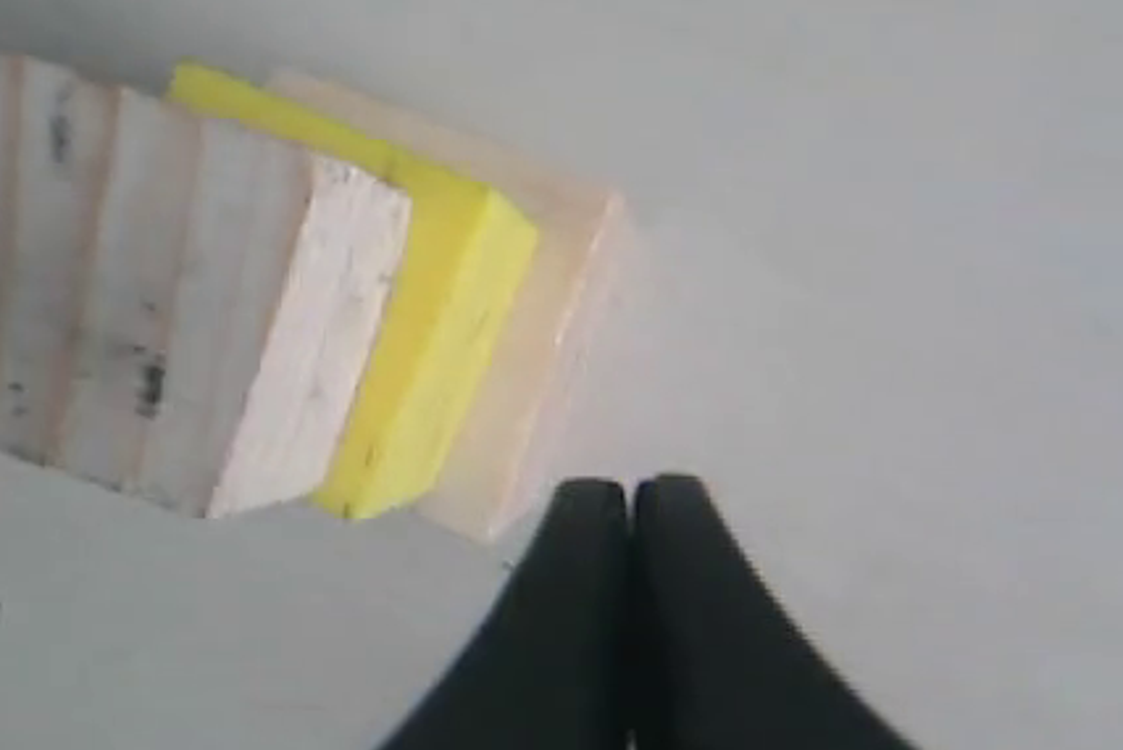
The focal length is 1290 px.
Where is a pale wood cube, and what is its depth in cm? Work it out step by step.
Pixel: (148, 290)
Edge pixels: (85, 476), (204, 119)
Size in pixels = sqrt((204 - 85)**2 + (476 - 119)**2) = 376 px
Real size ~ 4.8 cm
Depth = focal length * real size / size in pixels = 1290 * 4.8 / 376 = 16.5 cm
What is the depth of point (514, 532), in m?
0.355
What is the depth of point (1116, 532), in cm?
34.3
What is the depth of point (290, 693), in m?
0.356
